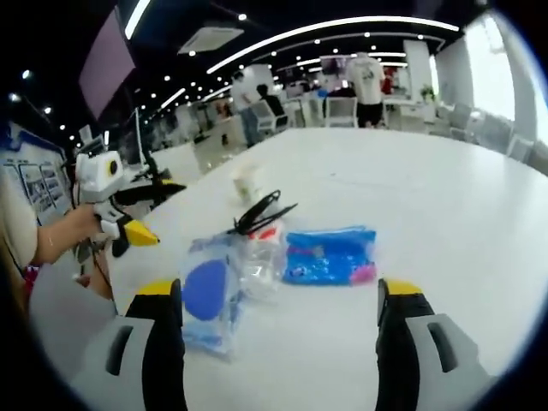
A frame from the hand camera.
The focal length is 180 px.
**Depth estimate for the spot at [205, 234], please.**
approx. 0.368 metres

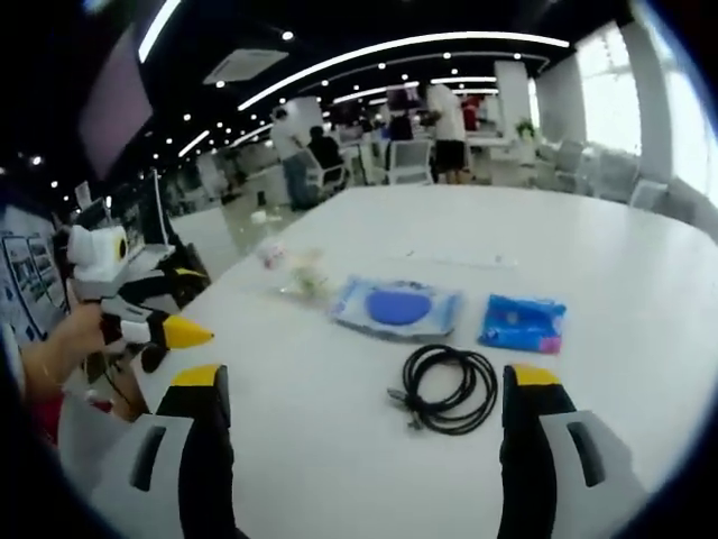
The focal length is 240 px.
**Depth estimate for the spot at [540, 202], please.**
approx. 0.650 metres

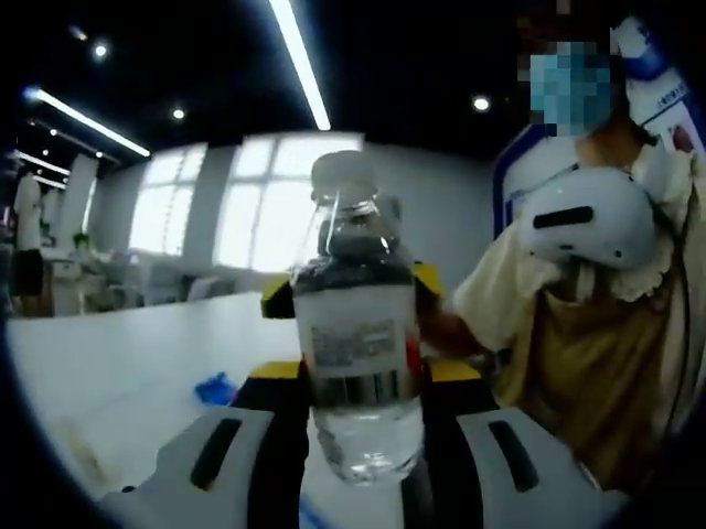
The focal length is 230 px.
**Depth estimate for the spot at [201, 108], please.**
approx. 2.149 metres

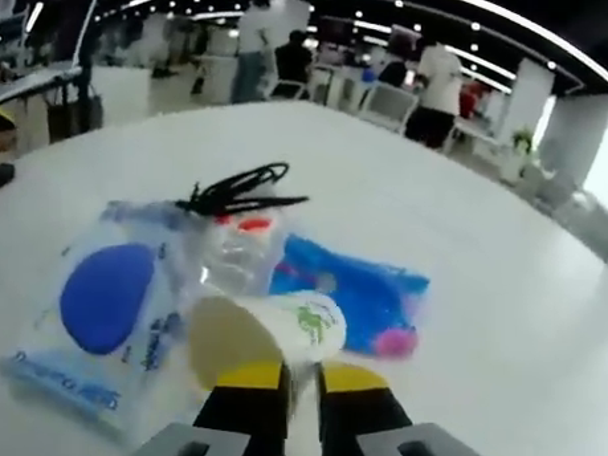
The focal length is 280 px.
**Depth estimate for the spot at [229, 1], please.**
approx. 3.982 metres

